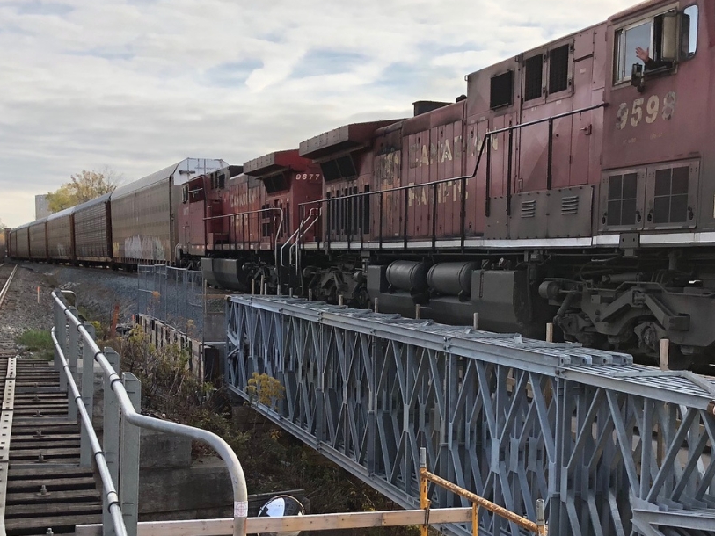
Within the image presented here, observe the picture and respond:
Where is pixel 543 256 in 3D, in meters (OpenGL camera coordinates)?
(2.26, 0.14, -9.42)

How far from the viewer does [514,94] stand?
408 inches

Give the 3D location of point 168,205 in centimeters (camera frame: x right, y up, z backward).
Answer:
(-648, 218, -2840)

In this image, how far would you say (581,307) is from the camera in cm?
863

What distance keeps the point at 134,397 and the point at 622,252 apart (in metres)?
5.27

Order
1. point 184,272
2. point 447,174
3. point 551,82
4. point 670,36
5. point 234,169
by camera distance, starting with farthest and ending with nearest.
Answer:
1. point 234,169
2. point 184,272
3. point 447,174
4. point 551,82
5. point 670,36

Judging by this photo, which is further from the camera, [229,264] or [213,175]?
[213,175]

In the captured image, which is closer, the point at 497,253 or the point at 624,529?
the point at 624,529

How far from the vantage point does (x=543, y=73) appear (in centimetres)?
981

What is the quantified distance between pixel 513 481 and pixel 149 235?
1021 inches

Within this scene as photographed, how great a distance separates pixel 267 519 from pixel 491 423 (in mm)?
2761

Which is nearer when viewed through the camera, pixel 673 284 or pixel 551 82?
pixel 673 284

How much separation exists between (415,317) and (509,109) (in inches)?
140

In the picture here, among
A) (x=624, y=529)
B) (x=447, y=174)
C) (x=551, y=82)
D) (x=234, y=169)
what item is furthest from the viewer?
(x=234, y=169)

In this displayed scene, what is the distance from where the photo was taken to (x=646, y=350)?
25.3 feet

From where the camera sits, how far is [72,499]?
18.3 feet

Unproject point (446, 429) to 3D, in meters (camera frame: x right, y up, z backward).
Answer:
(0.89, -1.61, -7.85)

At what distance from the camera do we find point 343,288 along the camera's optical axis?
50.3 ft

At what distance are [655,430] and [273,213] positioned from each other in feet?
44.8

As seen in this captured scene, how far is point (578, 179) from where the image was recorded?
8833 mm

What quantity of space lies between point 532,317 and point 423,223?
3.67 m

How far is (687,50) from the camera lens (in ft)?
23.9

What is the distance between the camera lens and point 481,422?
25.0 feet
